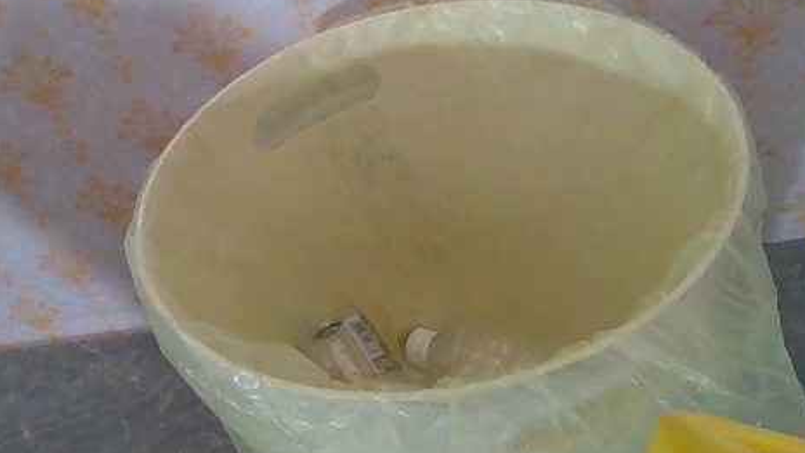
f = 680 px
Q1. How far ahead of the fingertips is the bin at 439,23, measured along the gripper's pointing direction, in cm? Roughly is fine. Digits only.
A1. 33

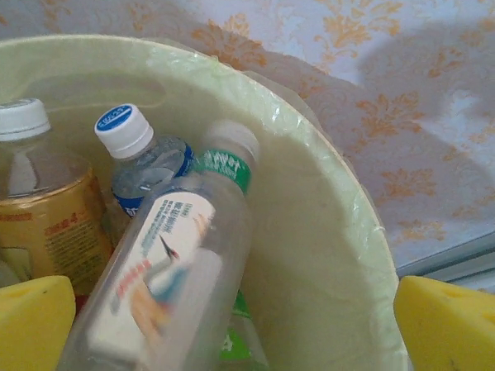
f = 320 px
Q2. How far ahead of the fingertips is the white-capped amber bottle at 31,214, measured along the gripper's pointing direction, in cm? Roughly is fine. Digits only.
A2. 8

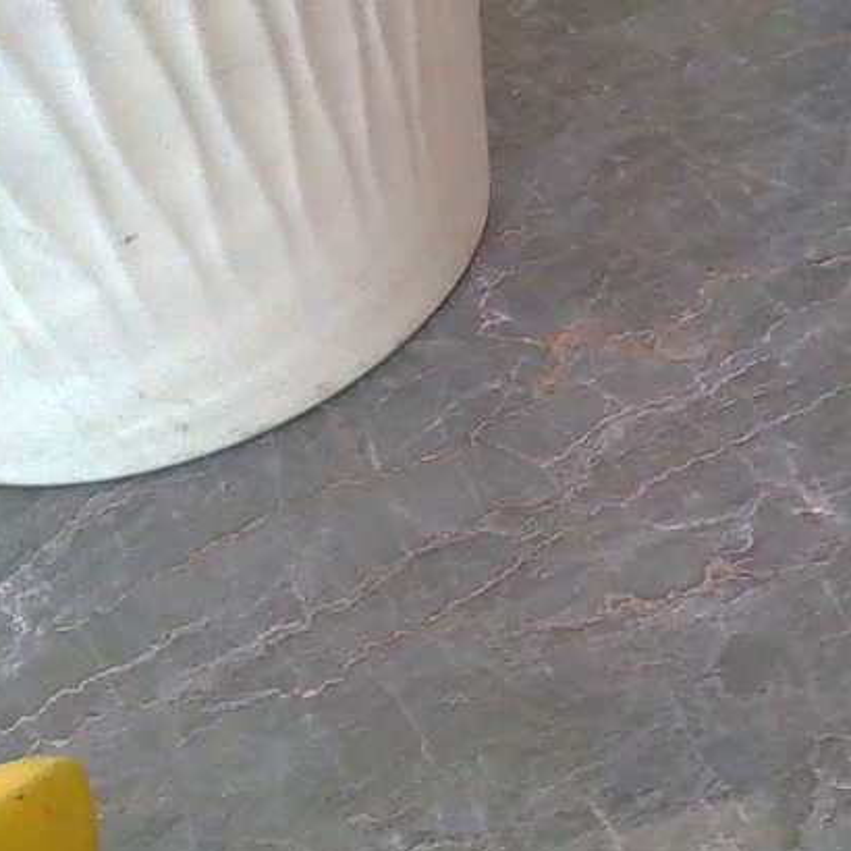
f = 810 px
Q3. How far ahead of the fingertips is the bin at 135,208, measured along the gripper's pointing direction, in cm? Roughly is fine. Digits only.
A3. 8

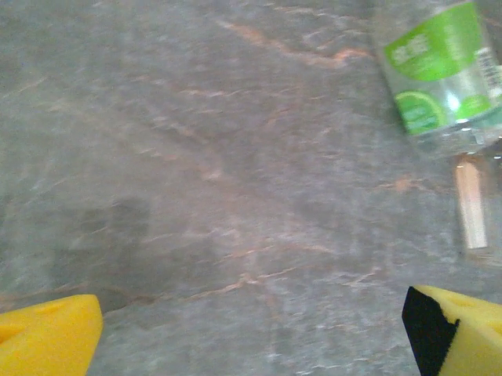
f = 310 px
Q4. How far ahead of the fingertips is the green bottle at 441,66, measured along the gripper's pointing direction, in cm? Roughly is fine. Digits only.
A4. 16

